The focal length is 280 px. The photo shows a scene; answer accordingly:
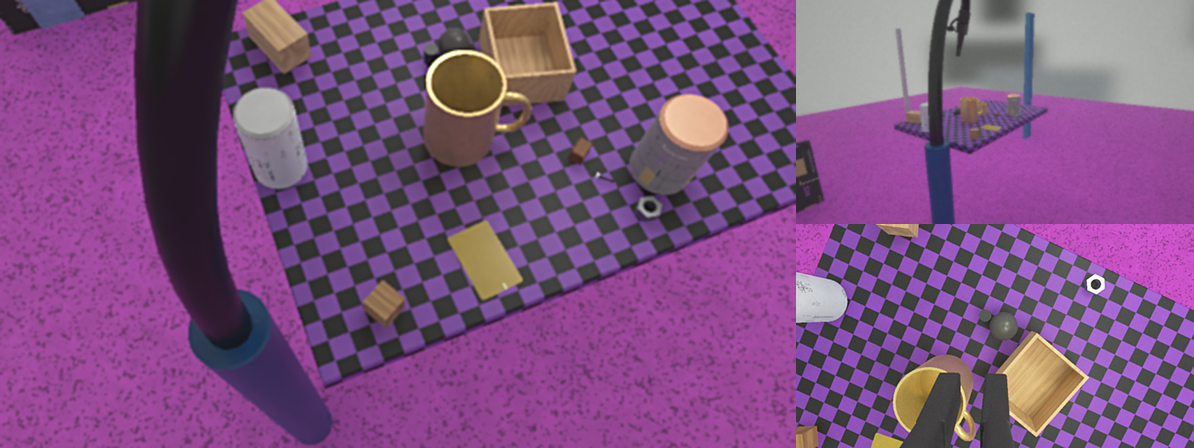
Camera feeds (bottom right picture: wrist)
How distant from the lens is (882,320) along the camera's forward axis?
44.2 centimetres

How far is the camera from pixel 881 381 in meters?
0.448

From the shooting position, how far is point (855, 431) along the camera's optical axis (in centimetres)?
45.5

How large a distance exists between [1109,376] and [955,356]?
0.817 feet

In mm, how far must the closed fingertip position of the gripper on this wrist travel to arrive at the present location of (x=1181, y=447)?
483

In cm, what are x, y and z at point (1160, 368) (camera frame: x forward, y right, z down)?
(44.5, 26.5, 5.2)

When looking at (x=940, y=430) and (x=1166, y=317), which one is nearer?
(x=940, y=430)

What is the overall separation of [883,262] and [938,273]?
8.8 cm

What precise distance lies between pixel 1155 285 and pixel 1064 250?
0.923m

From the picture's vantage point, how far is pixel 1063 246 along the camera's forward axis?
1.151 metres

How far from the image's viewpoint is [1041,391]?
445 millimetres

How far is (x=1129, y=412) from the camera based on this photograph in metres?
0.450

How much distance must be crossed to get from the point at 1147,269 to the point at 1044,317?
94.1cm

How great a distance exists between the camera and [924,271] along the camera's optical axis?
0.436 m

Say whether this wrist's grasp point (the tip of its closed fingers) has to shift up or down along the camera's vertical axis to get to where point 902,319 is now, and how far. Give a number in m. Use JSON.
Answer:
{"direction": "up", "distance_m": 0.050}

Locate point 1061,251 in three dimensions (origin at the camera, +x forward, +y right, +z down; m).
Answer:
(0.433, 0.104, -0.132)

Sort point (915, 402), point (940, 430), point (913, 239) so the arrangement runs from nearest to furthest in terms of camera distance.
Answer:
point (940, 430), point (915, 402), point (913, 239)

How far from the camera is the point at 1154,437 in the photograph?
453 mm

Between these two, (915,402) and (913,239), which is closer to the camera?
(915,402)

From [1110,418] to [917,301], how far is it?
0.363 metres

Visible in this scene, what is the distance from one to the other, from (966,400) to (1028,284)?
0.205 metres

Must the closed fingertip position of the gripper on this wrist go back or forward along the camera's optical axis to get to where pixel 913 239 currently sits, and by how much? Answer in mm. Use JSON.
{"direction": "forward", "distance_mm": 308}

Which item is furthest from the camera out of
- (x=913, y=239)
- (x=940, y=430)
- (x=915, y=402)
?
(x=913, y=239)

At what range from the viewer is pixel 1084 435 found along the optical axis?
453mm

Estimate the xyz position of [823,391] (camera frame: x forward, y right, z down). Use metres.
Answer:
(0.450, -0.278, 0.090)

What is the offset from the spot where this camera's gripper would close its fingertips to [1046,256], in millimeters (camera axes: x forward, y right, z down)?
(309, 91, -148)

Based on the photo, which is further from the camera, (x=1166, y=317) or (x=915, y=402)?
(x=1166, y=317)
